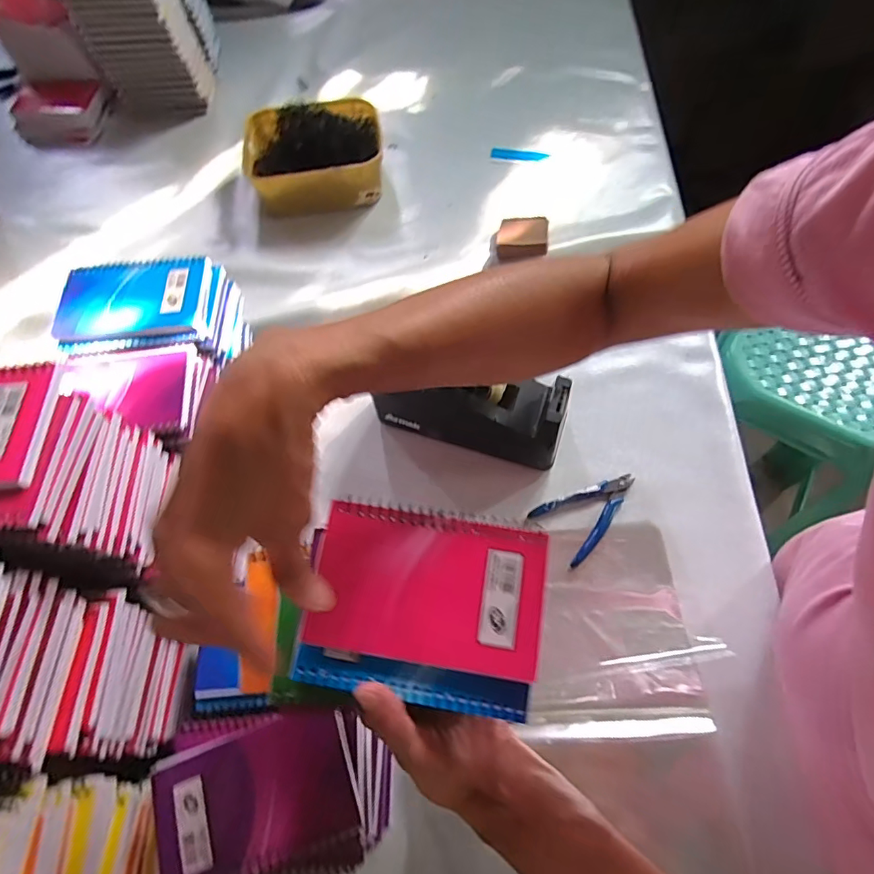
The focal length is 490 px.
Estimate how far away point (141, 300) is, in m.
0.458
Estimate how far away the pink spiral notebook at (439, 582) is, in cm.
27.9
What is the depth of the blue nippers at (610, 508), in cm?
51.0
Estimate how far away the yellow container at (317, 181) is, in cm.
73.7
